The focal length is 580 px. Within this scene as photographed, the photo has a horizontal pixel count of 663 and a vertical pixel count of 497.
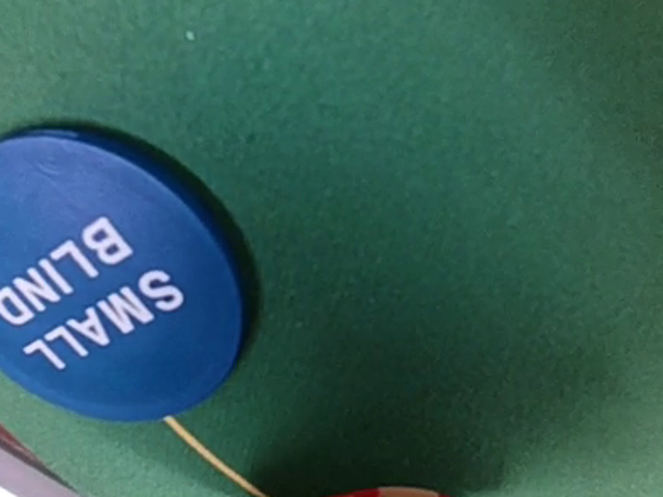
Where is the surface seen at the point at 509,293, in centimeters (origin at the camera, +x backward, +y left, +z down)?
(-7.7, -2.5, 0.6)

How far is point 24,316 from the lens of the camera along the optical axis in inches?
3.04

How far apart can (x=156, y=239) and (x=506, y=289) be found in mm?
47

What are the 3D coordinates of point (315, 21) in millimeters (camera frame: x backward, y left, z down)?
(-59, 2, -25)

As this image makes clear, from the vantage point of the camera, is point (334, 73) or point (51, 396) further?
point (51, 396)

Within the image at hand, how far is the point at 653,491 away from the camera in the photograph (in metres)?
0.102

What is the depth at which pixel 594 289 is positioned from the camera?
0.250ft

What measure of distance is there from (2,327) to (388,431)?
0.064m

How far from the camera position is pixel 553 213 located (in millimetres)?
70

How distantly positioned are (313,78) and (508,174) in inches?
1.04

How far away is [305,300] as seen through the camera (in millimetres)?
78

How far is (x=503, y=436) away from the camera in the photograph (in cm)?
9.2

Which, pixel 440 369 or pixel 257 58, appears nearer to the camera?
pixel 257 58

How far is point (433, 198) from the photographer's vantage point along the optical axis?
0.070 meters

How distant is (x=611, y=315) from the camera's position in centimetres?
7.8

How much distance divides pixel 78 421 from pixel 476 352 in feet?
0.228

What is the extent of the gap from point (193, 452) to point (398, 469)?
0.036 m

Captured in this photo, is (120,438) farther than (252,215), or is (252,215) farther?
(120,438)

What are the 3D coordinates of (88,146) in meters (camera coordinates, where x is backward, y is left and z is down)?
(-0.065, 0.030, -0.012)

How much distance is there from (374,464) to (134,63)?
0.074m

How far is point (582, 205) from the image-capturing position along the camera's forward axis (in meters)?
0.069
